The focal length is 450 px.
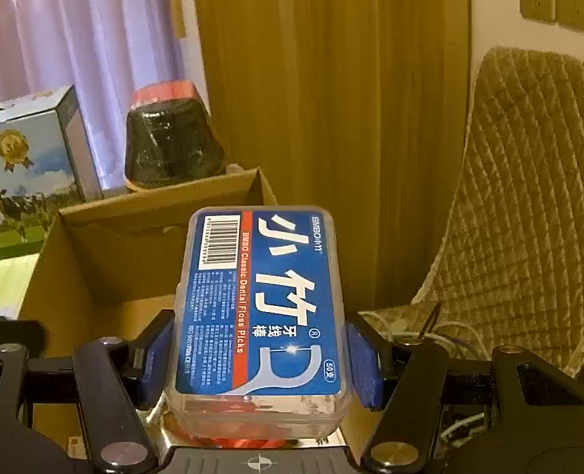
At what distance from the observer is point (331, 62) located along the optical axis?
725 mm

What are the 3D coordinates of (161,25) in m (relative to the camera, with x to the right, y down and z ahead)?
(-0.399, -0.657, 1.291)

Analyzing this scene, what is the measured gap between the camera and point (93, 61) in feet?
4.26

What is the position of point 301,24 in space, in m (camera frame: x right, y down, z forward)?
(0.019, -0.334, 0.678)

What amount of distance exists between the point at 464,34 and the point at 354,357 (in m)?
0.82

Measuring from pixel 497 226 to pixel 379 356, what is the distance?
0.70 metres

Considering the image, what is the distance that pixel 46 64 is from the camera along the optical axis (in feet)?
4.17

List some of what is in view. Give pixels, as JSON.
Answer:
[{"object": "clear dental floss pick box", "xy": [260, 308]}]

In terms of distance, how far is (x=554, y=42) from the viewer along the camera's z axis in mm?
571

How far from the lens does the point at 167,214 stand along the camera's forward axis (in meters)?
0.44

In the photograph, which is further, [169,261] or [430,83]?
[430,83]

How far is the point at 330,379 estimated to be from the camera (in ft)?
0.38

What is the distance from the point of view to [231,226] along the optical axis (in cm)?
15.0

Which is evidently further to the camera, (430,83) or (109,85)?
(109,85)

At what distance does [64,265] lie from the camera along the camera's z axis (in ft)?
1.31

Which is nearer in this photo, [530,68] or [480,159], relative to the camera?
[530,68]

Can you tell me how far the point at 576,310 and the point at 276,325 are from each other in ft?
1.92
